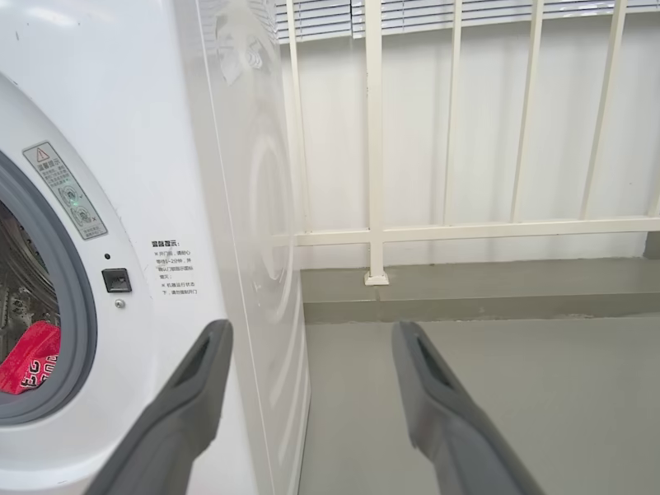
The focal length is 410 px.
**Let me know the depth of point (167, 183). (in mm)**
~295 millimeters.

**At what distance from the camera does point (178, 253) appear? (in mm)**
~311 millimeters.

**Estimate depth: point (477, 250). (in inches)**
~57.0 inches.

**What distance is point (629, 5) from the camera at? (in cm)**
~112.5 centimeters.

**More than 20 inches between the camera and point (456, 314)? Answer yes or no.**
Yes.

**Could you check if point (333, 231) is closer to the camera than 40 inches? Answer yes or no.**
No.

